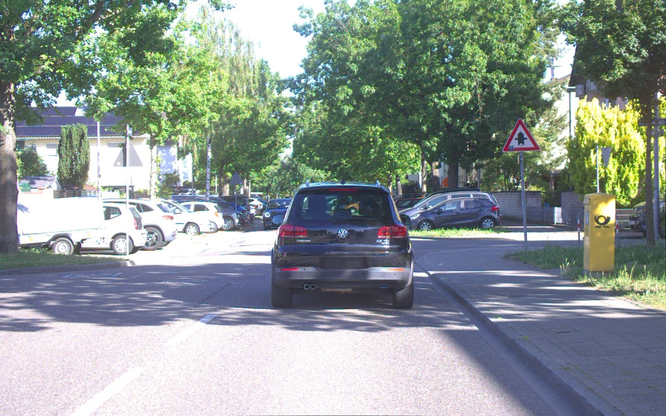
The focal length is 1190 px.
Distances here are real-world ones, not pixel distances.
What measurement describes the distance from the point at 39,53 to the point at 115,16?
11.7 feet

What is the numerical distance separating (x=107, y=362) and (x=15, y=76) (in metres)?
16.5

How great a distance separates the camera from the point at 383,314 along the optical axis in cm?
1472

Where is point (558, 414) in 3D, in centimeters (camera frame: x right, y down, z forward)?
(156, 143, 814)

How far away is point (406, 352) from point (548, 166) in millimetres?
54559

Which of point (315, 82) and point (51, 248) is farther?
point (315, 82)

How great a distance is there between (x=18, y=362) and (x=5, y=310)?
560cm

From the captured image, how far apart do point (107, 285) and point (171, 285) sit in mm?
1083

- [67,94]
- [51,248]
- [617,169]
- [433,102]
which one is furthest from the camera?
[433,102]

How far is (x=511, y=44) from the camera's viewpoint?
52.6 meters

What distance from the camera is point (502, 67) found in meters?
54.0

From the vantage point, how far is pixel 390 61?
5407cm

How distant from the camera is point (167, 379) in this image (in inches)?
372

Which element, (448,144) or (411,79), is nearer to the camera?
(411,79)

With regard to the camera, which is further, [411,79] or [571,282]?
[411,79]

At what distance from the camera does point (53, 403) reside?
841cm

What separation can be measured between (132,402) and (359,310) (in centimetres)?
696

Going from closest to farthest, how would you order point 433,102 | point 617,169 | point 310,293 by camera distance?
1. point 310,293
2. point 617,169
3. point 433,102

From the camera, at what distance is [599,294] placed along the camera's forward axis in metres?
16.0

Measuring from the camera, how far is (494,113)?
54436mm

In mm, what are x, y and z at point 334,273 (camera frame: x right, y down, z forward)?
(48, 829, 14239)

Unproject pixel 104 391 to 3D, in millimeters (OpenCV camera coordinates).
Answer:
(-1683, 1384, 8840)

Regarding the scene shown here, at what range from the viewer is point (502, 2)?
50.1 meters
